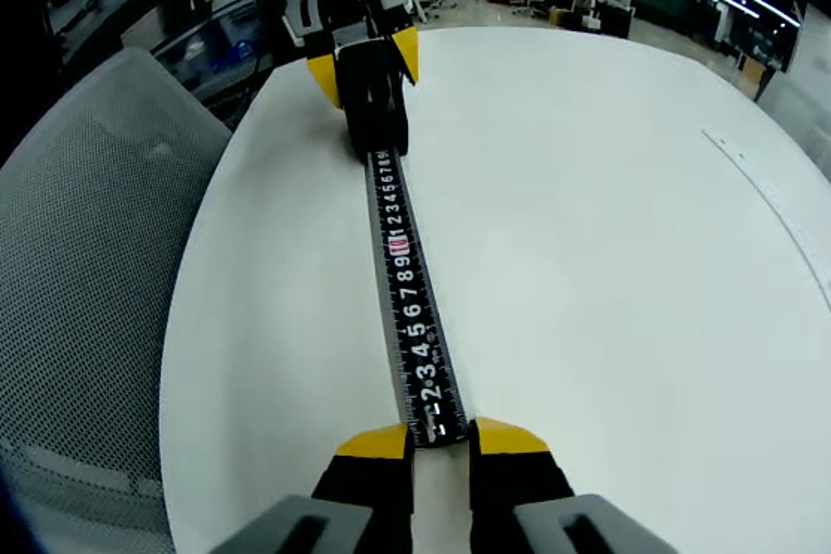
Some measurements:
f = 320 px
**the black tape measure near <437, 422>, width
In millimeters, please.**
approx. 24mm

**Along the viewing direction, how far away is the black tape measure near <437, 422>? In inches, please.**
approx. 4in

